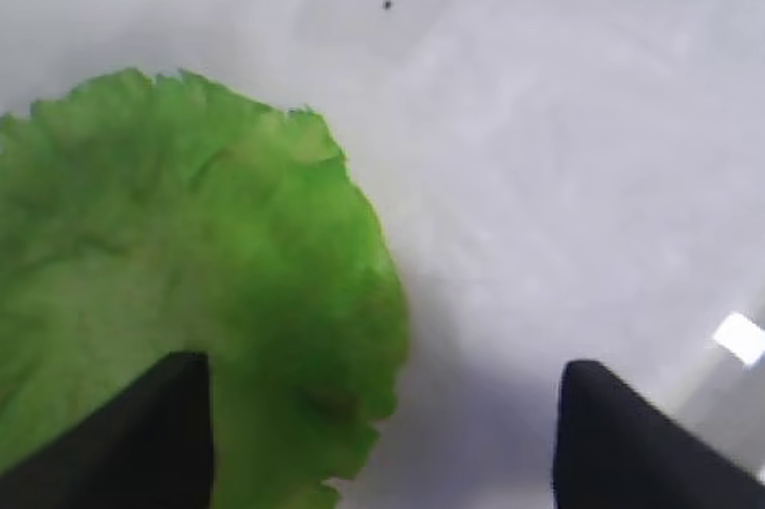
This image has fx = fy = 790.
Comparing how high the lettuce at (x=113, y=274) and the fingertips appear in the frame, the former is higher.
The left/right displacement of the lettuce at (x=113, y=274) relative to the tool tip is 0.06 metres to the left.
